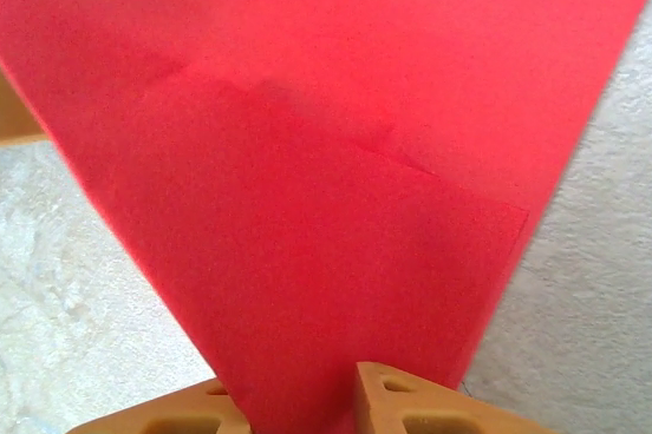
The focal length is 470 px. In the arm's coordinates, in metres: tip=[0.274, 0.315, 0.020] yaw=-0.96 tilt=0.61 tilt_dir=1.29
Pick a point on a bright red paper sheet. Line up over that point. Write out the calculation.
Bright red paper sheet: at (321, 131)
Spot straight below the gripper: (313, 385)
Offset right in the picture ≈ 0.000 m
Offset up in the picture ≈ 0.052 m
Picture right, in the arm's axes = (cos(yaw), sin(yaw)) = (cos(-0.96), sin(-0.96)) = (0.574, -0.819)
Picture up, in the arm's axes = (-sin(yaw), cos(yaw)) = (0.819, 0.574)
Move = offset right · picture right + offset up · picture up = 0.000 · (0.574, -0.819) + 0.052 · (0.819, 0.574) = (0.043, 0.030) m
New position = tip + move = (0.274, 0.315) + (0.043, 0.030) = (0.317, 0.345) m
Length of the move = √(0.043² + 0.030²) = 0.052 m
Already lined up (within 0.02 m)? 0.052 ≥ 0.02, so no
